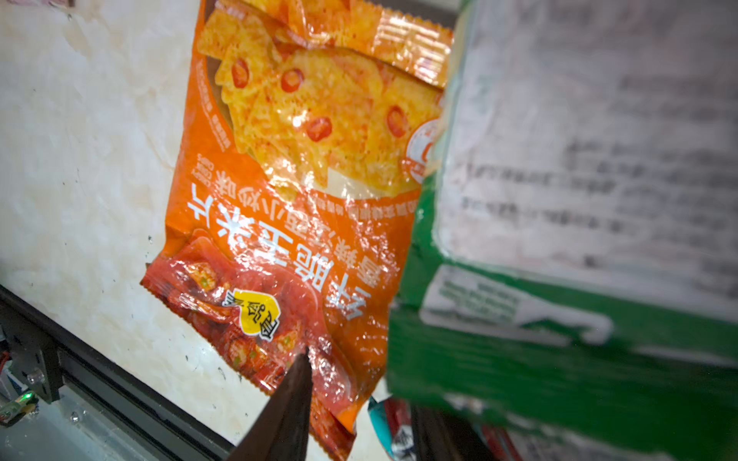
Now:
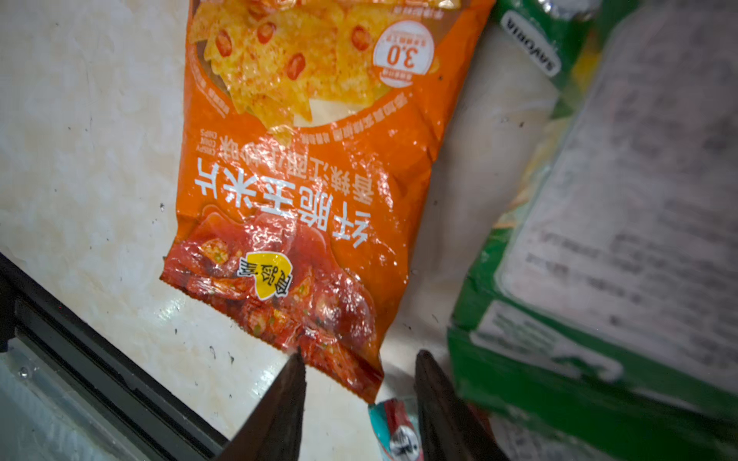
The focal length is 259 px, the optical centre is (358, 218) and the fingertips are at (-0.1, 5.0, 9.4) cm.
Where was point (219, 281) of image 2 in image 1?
[203, 302]
